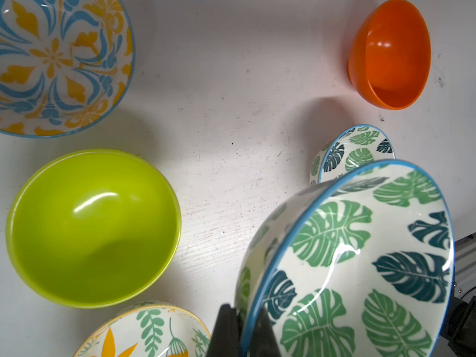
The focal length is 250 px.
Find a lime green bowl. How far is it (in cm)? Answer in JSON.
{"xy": [94, 217], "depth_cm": 22.0}
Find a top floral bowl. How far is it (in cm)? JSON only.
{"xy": [13, 34], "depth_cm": 18.8}
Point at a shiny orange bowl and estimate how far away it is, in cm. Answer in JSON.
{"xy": [389, 57], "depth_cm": 31.8}
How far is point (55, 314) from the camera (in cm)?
22.7
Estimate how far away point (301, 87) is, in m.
0.300
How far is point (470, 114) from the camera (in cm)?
44.5
